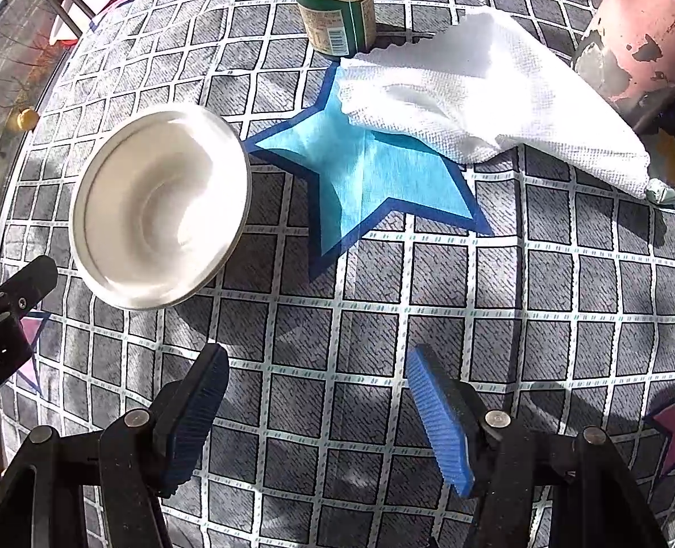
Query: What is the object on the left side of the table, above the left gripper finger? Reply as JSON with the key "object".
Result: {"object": "bowl"}
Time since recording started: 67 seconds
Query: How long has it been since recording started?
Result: 67 seconds
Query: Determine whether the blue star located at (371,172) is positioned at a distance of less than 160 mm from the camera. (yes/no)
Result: no
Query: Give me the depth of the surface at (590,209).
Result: Relative to the camera, the surface at (590,209) sits at a depth of 192 mm.
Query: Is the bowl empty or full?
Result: It is empty
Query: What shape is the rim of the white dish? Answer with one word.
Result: Round
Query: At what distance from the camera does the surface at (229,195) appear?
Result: In this image, the depth of the surface at (229,195) is roughly 198 mm.
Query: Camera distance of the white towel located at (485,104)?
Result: The white towel located at (485,104) lies at roughly 194 mm from the camera.
